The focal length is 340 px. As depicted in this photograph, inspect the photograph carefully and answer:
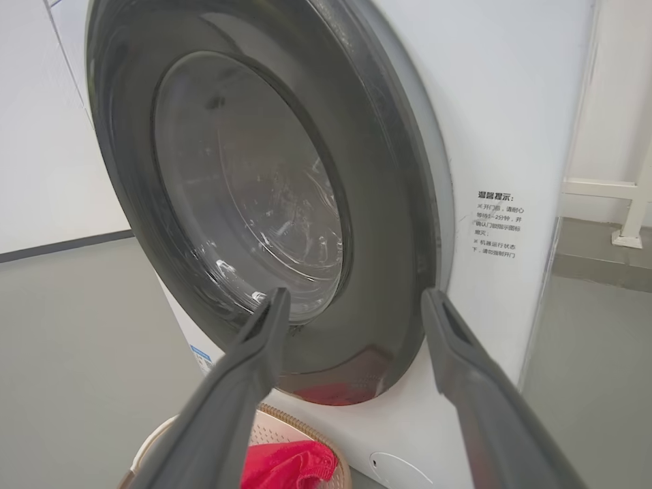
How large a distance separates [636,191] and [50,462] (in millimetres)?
1273

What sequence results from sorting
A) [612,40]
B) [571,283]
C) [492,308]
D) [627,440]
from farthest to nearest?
[571,283]
[612,40]
[627,440]
[492,308]

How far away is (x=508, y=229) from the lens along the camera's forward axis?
20.1 centimetres

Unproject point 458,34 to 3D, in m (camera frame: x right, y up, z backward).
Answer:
(0.071, 0.113, -0.172)

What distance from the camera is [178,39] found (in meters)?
0.251

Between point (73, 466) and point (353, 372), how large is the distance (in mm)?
620

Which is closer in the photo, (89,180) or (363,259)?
(363,259)

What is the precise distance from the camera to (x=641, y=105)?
600 mm

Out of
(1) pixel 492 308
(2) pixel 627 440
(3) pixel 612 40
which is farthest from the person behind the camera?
(3) pixel 612 40

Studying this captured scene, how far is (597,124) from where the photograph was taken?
0.665m

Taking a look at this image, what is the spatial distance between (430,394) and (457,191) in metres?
0.193

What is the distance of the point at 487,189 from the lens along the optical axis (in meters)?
0.198

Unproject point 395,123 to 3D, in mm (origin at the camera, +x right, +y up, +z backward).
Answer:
(38, 65, -178)

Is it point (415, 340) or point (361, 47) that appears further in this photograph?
point (415, 340)

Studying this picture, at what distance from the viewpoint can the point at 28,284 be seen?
1.220 m

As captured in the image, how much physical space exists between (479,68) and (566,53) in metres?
0.040

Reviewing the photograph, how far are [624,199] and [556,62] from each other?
761mm

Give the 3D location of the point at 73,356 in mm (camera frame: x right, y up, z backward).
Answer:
(-614, -274, -837)

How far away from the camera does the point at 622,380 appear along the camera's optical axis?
0.552 meters

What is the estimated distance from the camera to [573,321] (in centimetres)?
67.5

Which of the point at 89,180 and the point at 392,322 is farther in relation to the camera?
the point at 89,180

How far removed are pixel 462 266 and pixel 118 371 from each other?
2.767 ft

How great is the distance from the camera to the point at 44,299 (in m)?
1.115
